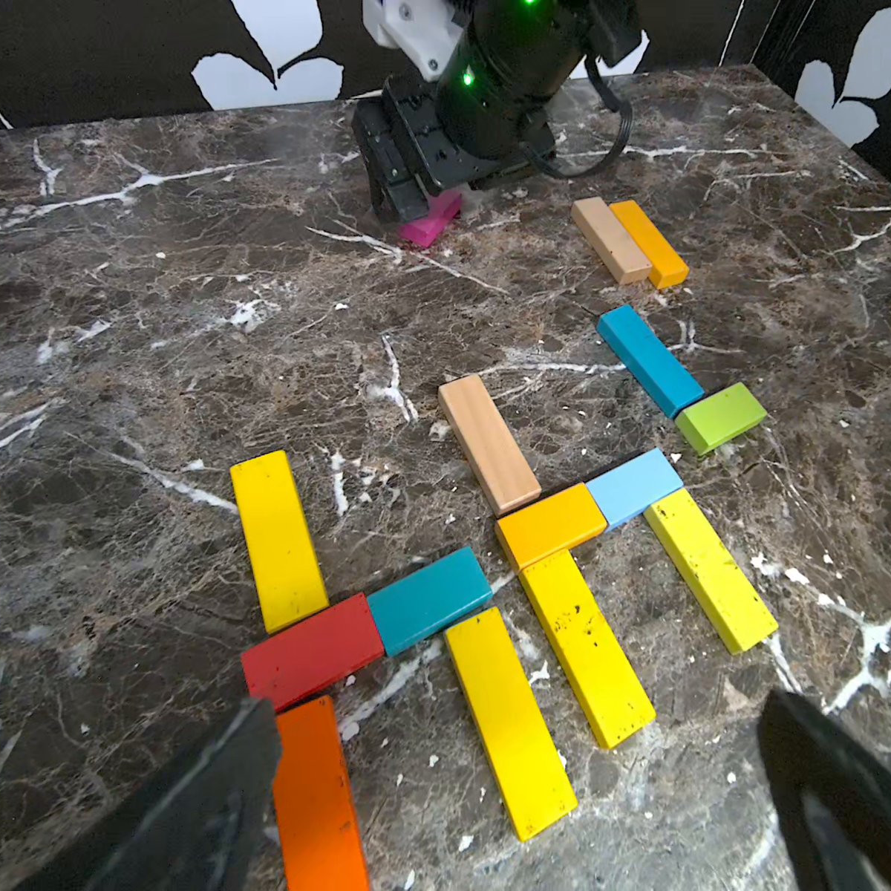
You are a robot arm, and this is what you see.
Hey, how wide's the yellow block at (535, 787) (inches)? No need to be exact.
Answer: 1 inch
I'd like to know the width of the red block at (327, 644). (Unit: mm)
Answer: 31 millimeters
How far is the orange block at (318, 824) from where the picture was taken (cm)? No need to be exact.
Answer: 21 centimeters
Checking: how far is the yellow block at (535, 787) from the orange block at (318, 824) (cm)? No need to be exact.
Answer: 9 centimeters
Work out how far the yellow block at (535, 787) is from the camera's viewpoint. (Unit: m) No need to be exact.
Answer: 0.23 meters
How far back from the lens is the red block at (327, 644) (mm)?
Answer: 240 millimeters
